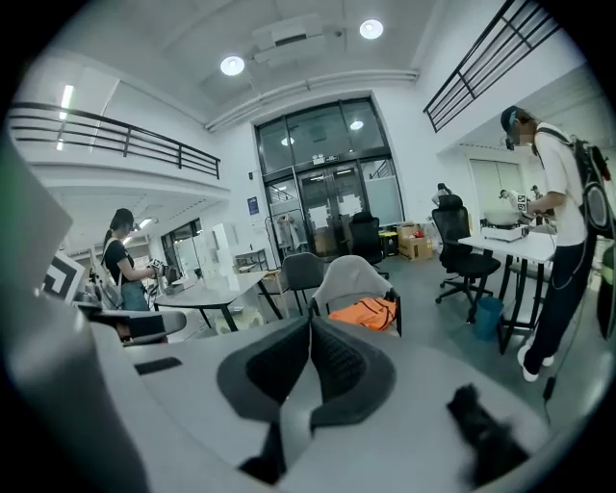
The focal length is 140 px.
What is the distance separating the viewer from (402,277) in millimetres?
2102

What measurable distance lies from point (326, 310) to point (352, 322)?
1.10 metres

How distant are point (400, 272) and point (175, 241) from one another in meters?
7.61

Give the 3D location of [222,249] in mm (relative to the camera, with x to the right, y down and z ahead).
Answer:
(-2404, 87, 3613)

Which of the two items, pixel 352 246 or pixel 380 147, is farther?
pixel 380 147

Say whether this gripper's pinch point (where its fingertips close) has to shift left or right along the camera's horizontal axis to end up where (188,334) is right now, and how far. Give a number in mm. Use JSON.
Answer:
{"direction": "left", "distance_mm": 1786}

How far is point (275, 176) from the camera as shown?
12.319 feet

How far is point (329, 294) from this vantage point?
0.98 m

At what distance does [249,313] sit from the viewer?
1251 mm

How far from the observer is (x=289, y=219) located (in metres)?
3.46

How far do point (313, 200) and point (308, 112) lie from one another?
280.9cm

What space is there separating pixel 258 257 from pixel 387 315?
3.42m

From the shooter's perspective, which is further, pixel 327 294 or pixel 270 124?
pixel 270 124

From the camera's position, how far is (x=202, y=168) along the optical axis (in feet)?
10.22

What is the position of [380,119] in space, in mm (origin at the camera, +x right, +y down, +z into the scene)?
(1901, -3474, 3013)

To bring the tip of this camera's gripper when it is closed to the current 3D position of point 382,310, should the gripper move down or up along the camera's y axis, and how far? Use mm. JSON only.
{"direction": "down", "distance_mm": 295}

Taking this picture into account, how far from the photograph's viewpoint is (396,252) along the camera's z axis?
10.652 ft

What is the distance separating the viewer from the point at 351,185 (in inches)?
138.94

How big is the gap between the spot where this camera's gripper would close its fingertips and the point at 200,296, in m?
1.27

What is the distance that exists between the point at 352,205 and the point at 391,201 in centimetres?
103.2

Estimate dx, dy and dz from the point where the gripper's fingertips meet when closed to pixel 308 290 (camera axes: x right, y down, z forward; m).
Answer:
(-0.039, 0.697, 2.334)

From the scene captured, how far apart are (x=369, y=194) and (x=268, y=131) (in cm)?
360.4

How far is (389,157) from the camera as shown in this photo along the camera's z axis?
10.668ft

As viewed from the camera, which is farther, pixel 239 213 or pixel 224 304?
pixel 239 213

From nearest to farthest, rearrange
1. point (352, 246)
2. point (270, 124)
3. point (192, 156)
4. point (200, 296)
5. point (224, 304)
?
1. point (224, 304)
2. point (200, 296)
3. point (352, 246)
4. point (192, 156)
5. point (270, 124)

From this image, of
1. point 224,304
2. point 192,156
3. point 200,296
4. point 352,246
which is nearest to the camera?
point 224,304

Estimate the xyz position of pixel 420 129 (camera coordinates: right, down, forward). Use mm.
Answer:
(2796, -3011, 2600)
